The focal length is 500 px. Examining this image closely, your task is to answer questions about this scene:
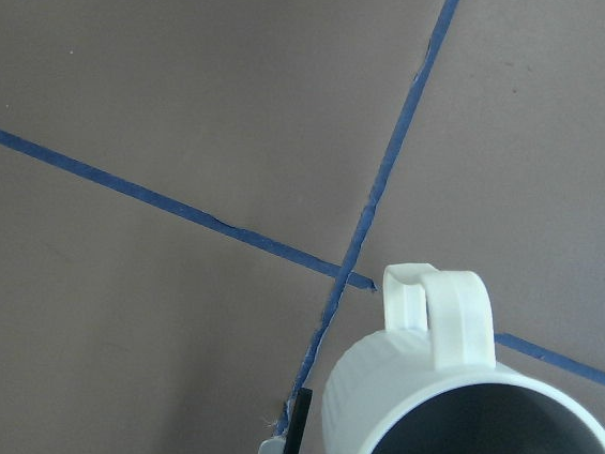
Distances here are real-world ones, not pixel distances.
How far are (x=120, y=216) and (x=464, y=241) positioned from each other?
26.6 cm

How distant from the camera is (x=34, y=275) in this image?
0.37 m

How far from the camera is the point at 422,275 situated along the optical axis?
19.8cm

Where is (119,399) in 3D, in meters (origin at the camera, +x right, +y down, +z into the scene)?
(-0.138, 0.131, 0.377)

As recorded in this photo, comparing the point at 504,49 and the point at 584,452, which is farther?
the point at 504,49

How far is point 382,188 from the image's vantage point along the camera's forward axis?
15.32 inches

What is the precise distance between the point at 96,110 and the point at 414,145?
24.3 cm

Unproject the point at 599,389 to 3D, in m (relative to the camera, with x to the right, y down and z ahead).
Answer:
(0.243, 0.133, 0.404)

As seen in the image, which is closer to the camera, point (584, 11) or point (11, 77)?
point (11, 77)

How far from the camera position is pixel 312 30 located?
0.38 meters

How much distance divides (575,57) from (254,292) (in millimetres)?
318

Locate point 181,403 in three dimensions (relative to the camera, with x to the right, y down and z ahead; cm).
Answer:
(-9.2, 13.4, 38.0)

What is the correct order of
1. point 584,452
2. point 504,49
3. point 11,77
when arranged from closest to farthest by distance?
point 584,452
point 11,77
point 504,49

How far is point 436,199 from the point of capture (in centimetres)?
39.2

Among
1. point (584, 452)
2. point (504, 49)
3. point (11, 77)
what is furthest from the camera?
point (504, 49)

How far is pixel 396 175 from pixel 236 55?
0.504ft

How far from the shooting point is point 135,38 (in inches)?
14.72

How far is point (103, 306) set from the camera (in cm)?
37.6

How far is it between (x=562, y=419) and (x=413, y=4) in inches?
12.34

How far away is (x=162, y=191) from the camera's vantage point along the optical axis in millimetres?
377

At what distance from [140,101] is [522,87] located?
11.70 inches

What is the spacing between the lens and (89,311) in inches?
14.76
